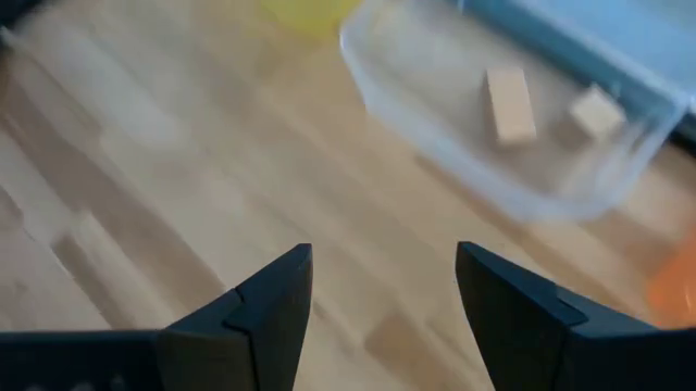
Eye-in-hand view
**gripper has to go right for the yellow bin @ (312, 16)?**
No.

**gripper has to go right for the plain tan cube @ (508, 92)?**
Yes.

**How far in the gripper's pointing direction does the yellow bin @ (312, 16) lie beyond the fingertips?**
The fingertips would draw level with the yellow bin @ (312, 16) after a forward move of 10.9 inches.

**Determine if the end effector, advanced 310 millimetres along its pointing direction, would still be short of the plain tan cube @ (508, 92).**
No.

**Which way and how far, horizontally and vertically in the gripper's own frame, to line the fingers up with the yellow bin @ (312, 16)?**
The sideways and vertical offset from the gripper's axis to the yellow bin @ (312, 16) is 2.0 inches left and 3.9 inches up.

